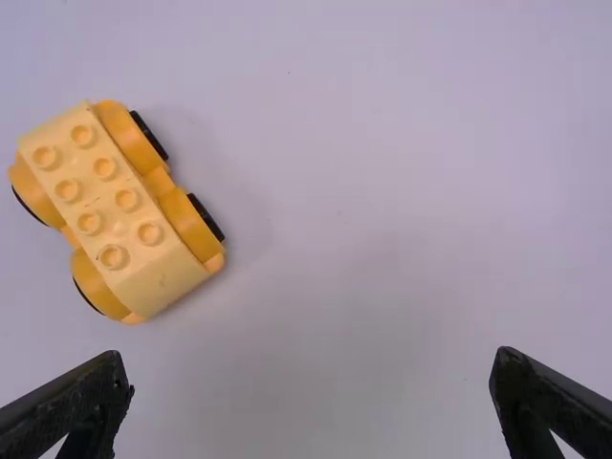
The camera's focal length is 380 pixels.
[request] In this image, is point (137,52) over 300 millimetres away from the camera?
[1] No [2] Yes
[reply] [1] No
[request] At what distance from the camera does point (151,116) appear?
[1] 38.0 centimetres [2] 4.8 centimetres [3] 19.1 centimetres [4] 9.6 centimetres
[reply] [3] 19.1 centimetres
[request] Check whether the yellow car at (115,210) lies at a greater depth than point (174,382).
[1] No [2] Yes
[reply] [1] No
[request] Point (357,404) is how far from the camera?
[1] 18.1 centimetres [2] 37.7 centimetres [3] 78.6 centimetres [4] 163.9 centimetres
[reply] [1] 18.1 centimetres
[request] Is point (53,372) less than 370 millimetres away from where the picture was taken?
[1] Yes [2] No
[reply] [1] Yes
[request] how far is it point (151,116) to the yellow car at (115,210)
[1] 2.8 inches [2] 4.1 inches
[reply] [1] 2.8 inches
